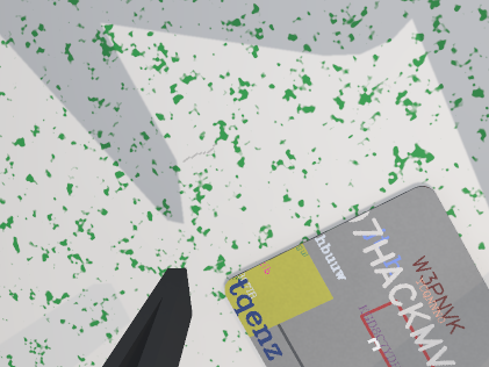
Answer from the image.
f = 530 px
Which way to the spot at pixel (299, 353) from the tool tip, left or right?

Left!

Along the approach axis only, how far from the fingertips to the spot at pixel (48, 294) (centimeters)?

Close to 1.9 cm.

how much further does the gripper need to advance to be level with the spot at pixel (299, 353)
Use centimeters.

Roughly 0.6 cm ahead of the tips.

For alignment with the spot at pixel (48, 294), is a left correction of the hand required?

yes

